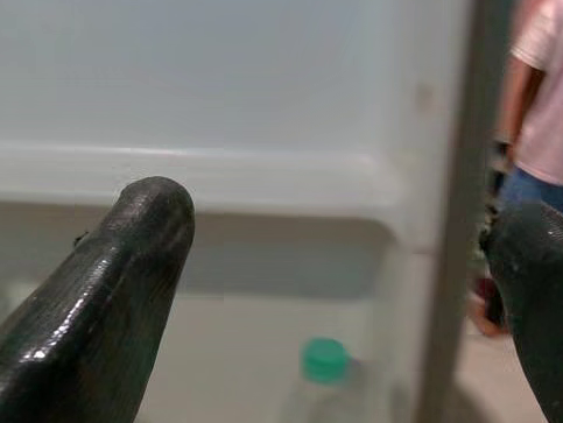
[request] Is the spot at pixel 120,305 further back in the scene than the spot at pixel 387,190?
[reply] No
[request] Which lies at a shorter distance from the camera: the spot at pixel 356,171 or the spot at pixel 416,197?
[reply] spot at pixel 416,197
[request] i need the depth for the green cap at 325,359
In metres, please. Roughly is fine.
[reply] 0.29
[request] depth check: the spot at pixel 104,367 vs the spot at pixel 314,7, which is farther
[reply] spot at pixel 314,7
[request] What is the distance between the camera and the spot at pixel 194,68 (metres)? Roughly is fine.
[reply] 0.27
